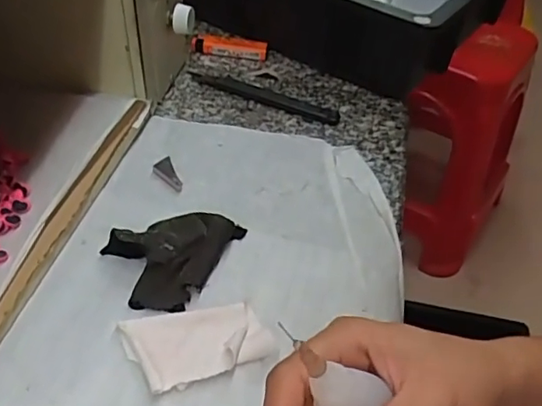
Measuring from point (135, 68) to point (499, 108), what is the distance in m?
1.116

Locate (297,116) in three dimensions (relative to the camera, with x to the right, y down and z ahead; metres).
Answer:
(0.025, -0.080, 0.517)

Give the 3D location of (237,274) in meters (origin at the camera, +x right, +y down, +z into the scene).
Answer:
(-0.022, 0.047, 0.374)

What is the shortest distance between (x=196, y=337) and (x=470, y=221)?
124.9 centimetres

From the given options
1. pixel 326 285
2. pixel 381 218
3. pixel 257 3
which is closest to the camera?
pixel 326 285

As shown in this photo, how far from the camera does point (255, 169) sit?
45.7cm

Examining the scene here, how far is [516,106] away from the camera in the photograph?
1431mm

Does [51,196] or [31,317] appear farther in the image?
[51,196]

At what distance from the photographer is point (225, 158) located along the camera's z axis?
0.465 meters

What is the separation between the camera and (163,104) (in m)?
0.520

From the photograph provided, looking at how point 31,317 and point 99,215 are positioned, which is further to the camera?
point 99,215

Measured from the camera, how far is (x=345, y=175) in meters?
0.460

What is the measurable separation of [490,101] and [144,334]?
1.176m

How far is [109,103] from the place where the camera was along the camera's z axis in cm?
45.4

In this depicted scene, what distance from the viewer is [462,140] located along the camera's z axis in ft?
4.321

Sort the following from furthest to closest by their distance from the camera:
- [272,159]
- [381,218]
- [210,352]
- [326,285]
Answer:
[272,159]
[381,218]
[326,285]
[210,352]

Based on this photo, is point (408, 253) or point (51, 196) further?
point (408, 253)

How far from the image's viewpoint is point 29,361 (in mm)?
317

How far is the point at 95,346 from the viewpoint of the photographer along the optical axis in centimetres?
32.6

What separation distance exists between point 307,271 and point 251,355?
0.254 feet

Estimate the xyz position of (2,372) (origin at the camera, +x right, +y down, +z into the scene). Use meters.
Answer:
(-0.149, 0.094, 0.313)

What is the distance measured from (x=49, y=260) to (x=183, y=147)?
6.06 inches

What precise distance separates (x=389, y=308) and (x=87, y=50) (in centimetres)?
32.4
